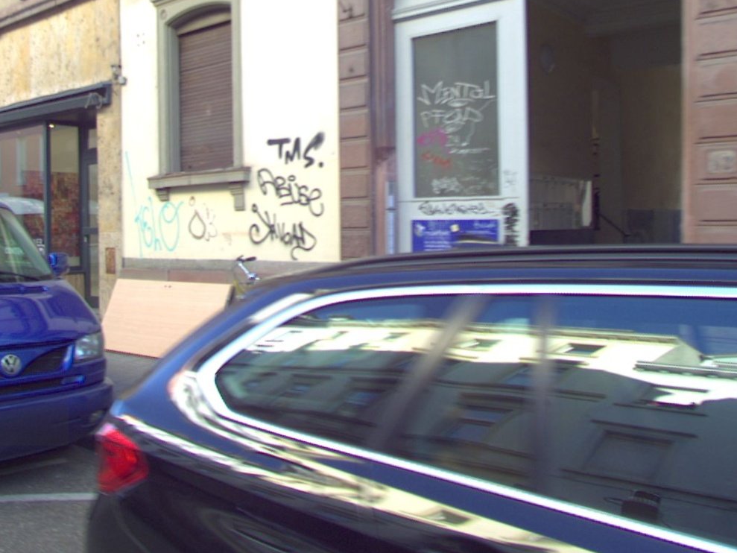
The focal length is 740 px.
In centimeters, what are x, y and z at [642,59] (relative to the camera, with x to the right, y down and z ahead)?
(401, -313, 1129)

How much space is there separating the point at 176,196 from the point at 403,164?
2868 mm

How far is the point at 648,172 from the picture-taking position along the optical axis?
13.1m

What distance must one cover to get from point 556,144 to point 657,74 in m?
4.99

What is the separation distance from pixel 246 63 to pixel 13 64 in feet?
15.6

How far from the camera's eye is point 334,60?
6.76 meters

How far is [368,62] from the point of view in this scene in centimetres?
642

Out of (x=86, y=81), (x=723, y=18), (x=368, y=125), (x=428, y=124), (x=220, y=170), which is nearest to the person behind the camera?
(x=723, y=18)

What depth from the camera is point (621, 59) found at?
1150 cm

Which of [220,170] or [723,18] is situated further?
[220,170]

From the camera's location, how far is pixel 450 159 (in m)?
7.40

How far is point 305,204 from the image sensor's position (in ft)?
23.1

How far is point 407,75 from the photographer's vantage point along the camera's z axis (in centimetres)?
653

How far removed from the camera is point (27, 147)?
14.4 metres

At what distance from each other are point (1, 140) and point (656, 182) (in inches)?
439

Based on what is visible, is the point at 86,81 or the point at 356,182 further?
the point at 86,81

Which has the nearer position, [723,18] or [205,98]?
[723,18]

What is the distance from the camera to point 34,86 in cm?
968

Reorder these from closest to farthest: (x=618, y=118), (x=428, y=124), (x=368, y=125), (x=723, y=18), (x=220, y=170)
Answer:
(x=723, y=18) < (x=368, y=125) < (x=428, y=124) < (x=220, y=170) < (x=618, y=118)

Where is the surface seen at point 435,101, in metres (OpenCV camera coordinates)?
(0.65, -1.68, 7.35)

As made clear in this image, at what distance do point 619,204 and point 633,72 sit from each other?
2213 millimetres

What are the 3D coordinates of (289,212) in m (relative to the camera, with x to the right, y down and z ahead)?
(-0.77, -0.61, 7.14)

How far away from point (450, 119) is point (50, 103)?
19.3ft
